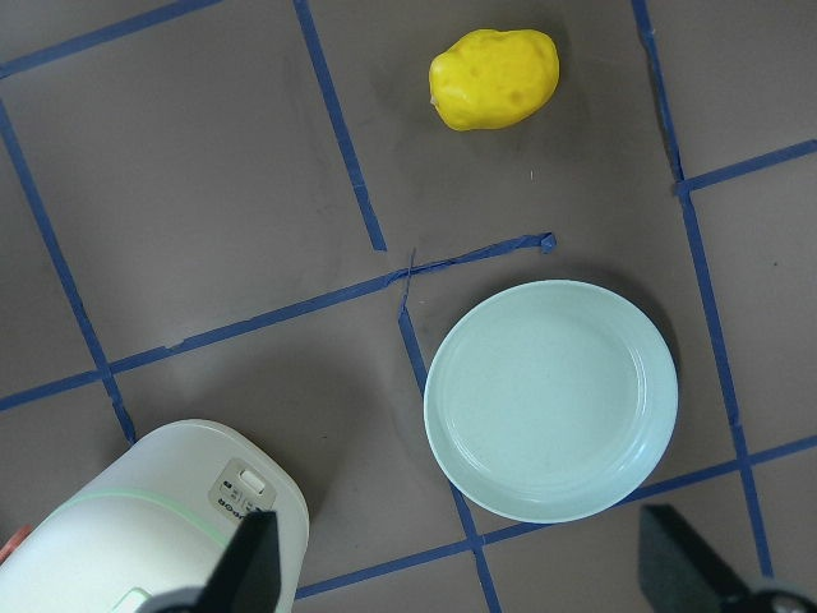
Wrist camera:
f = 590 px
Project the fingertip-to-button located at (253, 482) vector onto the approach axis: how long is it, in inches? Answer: 9.3 inches
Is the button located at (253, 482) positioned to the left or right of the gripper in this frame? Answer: left
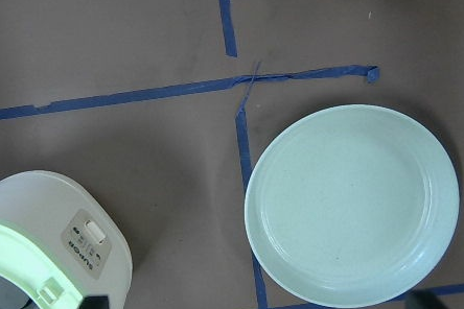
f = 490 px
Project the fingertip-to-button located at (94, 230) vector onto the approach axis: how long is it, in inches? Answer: 8.7 inches
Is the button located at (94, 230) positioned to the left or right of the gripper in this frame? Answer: left
